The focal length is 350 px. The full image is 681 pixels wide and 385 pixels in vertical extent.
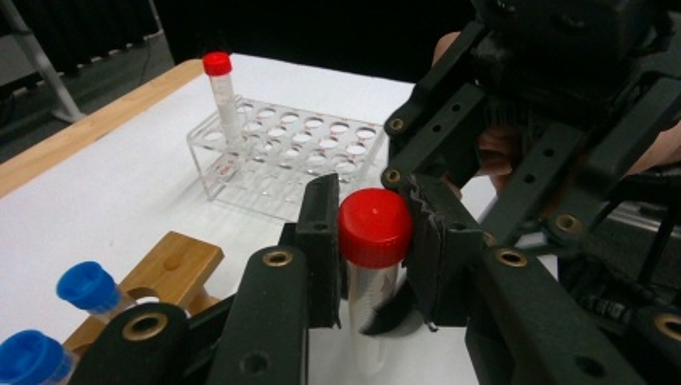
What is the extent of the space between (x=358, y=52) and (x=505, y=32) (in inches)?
36.88

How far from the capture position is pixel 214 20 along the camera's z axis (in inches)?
51.19

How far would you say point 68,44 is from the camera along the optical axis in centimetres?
187.4

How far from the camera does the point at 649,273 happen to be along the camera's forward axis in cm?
71.9

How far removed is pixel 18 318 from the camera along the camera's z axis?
0.251 m

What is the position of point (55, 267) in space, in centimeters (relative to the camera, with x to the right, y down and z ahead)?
(-23.3, 6.1, 28.3)

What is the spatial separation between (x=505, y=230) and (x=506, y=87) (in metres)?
0.054

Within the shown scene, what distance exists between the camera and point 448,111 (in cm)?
13.3

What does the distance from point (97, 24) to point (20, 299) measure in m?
2.324

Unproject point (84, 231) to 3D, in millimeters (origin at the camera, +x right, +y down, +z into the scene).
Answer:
(-229, 35, 310)

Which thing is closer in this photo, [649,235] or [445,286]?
[445,286]

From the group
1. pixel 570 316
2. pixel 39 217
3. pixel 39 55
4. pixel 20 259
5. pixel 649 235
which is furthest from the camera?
pixel 39 55

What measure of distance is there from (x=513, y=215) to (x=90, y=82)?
7.676ft

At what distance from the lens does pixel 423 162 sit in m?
0.134

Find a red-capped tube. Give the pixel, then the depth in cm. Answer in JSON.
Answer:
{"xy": [373, 239], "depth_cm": 8.2}

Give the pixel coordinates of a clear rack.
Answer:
(281, 153)

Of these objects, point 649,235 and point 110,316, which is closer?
point 110,316

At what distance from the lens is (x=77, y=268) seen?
0.136 meters

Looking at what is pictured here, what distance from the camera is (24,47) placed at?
1335 mm
